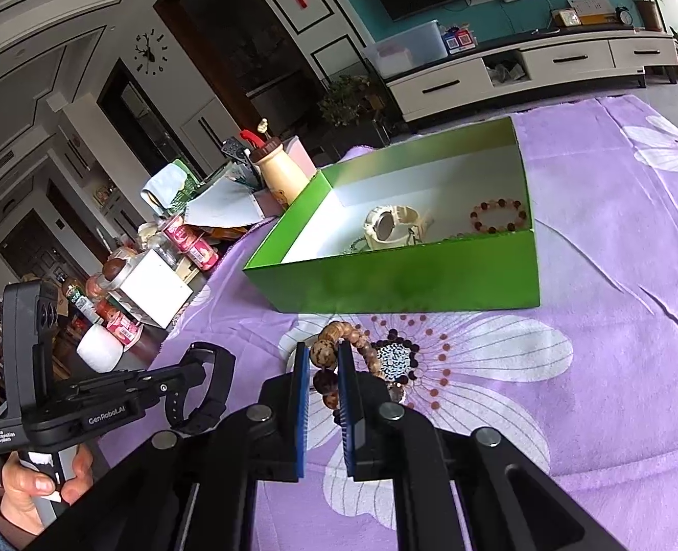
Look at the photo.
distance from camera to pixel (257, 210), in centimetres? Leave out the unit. 56.6
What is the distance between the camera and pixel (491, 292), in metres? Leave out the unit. 0.210
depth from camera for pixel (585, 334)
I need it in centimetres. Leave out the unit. 16.4
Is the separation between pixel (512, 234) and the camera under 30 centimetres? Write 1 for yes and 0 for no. 1
